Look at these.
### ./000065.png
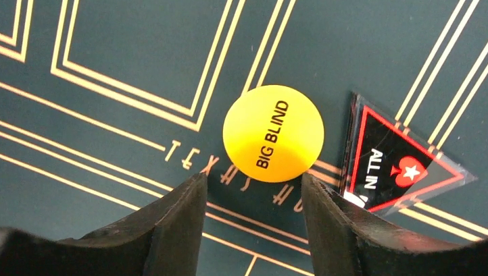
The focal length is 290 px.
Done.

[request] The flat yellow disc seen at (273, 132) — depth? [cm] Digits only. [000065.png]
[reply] 13
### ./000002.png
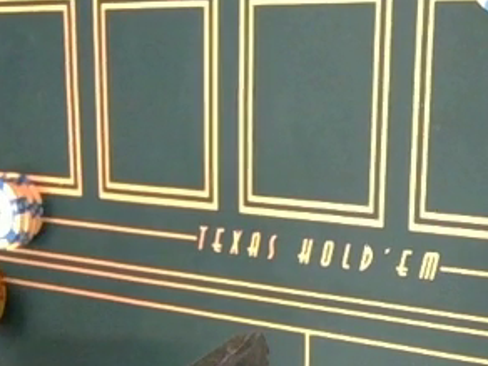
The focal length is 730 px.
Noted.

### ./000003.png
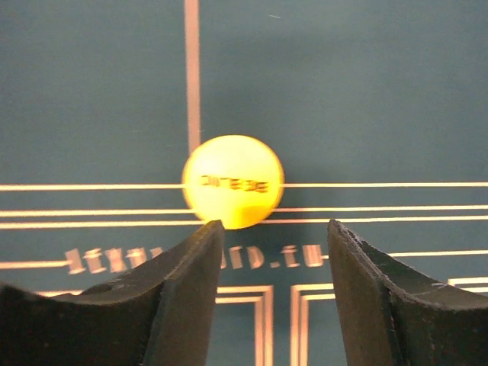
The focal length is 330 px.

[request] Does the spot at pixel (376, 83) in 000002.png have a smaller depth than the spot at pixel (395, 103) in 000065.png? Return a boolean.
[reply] False
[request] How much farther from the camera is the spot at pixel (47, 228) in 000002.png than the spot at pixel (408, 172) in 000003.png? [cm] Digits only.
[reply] 28
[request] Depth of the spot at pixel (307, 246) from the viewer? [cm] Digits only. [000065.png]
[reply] 16
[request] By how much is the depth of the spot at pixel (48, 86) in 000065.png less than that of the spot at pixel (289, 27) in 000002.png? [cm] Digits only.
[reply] 20
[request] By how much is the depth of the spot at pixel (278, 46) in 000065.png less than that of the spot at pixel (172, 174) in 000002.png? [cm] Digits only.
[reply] 26
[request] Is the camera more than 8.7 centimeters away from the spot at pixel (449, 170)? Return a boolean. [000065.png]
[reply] True
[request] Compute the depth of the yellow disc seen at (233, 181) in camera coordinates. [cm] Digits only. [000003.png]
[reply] 16
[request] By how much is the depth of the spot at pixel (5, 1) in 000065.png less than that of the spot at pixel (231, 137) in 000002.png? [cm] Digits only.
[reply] 23
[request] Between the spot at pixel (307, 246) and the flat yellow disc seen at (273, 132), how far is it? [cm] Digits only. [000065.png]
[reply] 7
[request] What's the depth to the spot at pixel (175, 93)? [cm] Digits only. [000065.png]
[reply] 14
